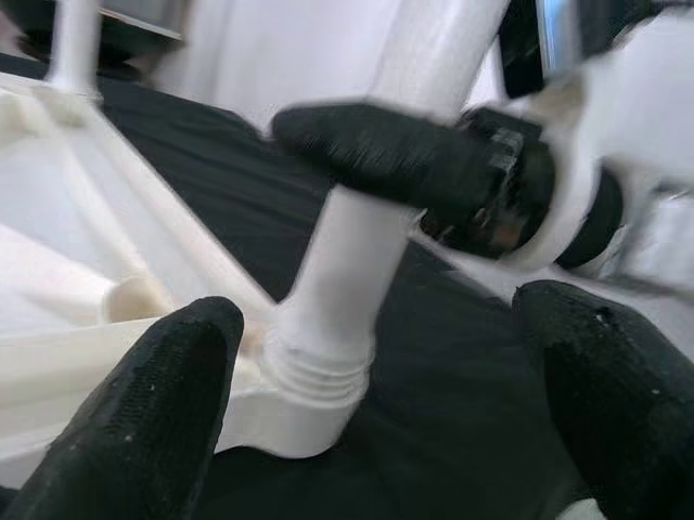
From this vantage point, how far off is the socket at pixel <321, 391>? Use centimetres. Round it.
Answer: Somewhere near 19 cm.
Which of the surface at <583, 392> and the surface at <336, 411> is the camera farther from?
Answer: I think the surface at <336, 411>.
Find the distance between the surface at <194, 308> and the camera. Use centimetres. Round it.
Answer: Maybe 9 cm.
Which has the larger distance to the camera, the surface at <562, 125> or the surface at <151, 348>?
Answer: Probably the surface at <562, 125>.
Where along the depth axis is the surface at <240, 64>, counting from the camera? Use centimetres. Round it.
Answer: About 83 cm from the camera.
does the surface at <637, 191> exceed 12 cm in distance from the camera
Answer: Yes
Roughly how far is the surface at <194, 308> from the surface at <562, 125> in the actual scene? Use centimetres. Round it.
Answer: Best guess: 15 cm.
